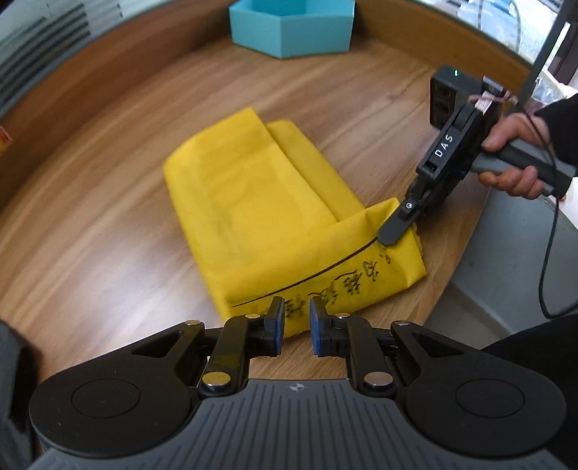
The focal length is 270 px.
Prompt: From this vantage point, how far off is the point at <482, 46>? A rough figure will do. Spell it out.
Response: Thirty centimetres.

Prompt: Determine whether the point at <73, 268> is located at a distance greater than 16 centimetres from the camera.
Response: Yes.

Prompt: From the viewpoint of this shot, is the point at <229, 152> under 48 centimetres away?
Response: Yes.

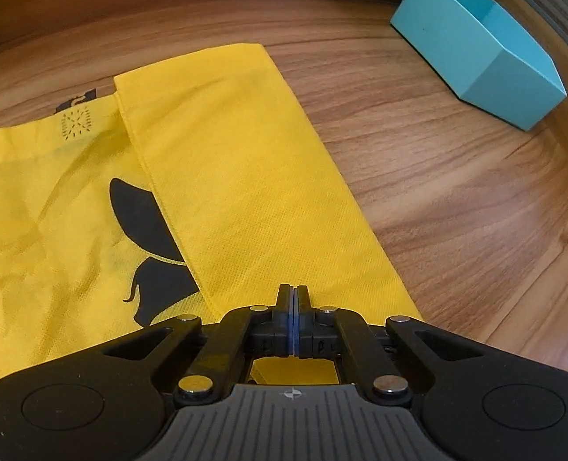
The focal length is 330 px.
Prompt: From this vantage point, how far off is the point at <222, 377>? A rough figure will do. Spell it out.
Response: Seven centimetres.

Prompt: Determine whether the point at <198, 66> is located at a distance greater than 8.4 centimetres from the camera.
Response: Yes.

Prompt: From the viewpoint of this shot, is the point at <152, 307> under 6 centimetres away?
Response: No.

